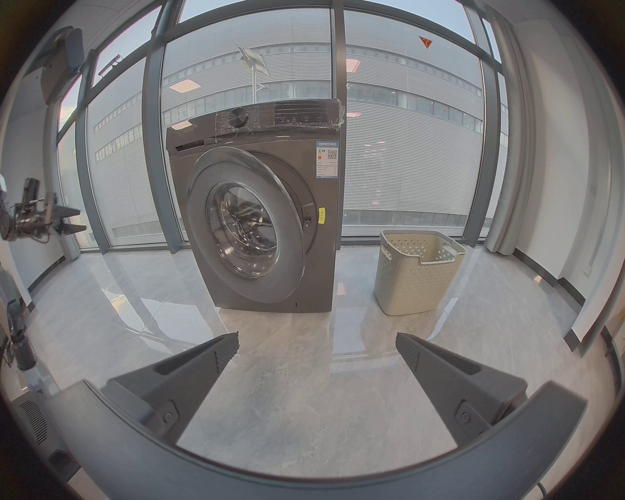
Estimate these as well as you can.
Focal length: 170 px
Query: How far is pixel 230,368 from me, looking through this camera in cm?
Result: 52.1 cm
Query: Distance, pixel 318,181 to pixel 368,131 in cm?
Result: 86.5 cm
Query: Estimate the camera's range to pixel 318,181. Give it in cm.
Result: 49.4 cm
